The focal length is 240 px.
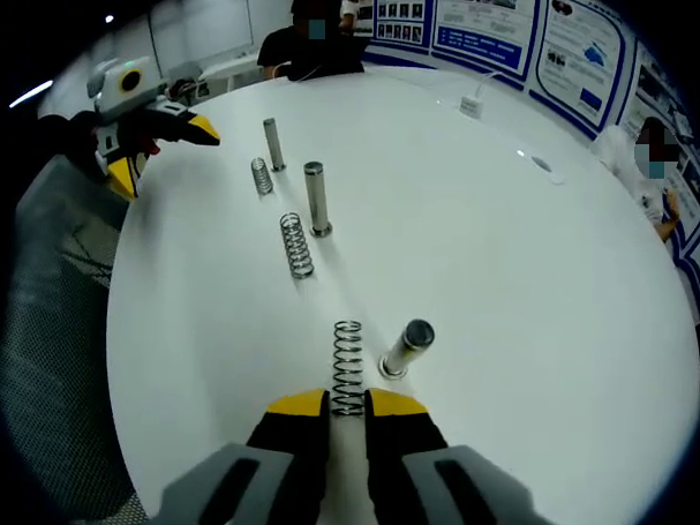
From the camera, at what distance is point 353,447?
99 mm

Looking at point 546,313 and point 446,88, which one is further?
point 446,88

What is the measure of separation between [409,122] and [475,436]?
37.4 centimetres

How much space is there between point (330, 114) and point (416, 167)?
7.40 inches

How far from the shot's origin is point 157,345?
12.6cm

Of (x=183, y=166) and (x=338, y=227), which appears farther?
(x=183, y=166)

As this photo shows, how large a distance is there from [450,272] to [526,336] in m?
0.074

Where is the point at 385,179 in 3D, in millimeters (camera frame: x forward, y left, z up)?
(221, -34, 80)

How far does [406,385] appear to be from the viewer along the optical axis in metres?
0.119

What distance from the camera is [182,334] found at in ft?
0.437

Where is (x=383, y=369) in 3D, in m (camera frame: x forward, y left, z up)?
(0.124, -0.019, -0.059)

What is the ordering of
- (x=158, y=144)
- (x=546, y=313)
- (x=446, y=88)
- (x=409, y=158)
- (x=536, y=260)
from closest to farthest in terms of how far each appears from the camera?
(x=546, y=313) < (x=536, y=260) < (x=409, y=158) < (x=158, y=144) < (x=446, y=88)

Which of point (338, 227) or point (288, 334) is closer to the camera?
point (288, 334)

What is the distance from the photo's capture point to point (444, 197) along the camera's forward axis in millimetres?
208

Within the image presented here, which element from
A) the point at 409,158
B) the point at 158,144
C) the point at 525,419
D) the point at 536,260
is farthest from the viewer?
the point at 158,144

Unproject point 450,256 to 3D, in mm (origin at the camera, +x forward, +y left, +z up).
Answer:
(169, -74, 5)

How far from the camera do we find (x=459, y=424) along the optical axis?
0.104m

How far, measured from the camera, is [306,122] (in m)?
0.309

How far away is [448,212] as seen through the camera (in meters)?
0.196

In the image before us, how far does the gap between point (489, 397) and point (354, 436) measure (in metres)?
0.082

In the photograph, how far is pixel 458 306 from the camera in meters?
0.146

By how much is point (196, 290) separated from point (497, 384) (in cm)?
21.5

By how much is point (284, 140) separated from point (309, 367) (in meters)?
0.271
